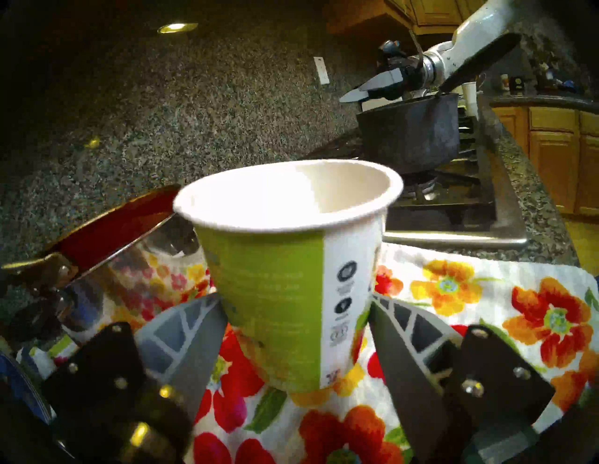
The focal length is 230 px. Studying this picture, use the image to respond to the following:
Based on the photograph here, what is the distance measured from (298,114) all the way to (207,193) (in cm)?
78.9

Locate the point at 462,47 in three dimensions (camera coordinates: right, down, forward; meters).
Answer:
(0.352, -0.401, 0.382)

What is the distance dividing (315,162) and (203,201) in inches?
2.42

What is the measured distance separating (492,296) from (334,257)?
0.157 metres

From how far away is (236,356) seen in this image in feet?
0.567

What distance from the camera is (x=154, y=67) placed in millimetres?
405

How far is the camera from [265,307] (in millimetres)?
73

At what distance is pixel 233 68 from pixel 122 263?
23.91 inches

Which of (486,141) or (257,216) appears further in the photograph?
(486,141)

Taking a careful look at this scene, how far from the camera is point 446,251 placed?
208mm

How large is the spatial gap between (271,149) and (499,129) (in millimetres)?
642

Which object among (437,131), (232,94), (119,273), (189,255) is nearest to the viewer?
(119,273)

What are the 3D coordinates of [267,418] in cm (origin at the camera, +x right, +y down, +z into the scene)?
(-2.0, 11.4, 12.5)

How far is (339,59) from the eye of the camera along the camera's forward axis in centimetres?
97.4

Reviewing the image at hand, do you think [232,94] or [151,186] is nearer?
[151,186]

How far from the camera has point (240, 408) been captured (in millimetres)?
134

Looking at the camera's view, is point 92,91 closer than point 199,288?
No

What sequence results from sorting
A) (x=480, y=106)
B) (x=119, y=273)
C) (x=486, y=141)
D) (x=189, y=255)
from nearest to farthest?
1. (x=119, y=273)
2. (x=189, y=255)
3. (x=486, y=141)
4. (x=480, y=106)

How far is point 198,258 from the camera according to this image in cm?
26.2

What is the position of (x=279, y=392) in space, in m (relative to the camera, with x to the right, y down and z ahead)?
(-0.013, 0.104, 0.139)

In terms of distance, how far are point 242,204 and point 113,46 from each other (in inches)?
21.09

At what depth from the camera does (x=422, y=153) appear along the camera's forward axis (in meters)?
0.288

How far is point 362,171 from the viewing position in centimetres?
10.1
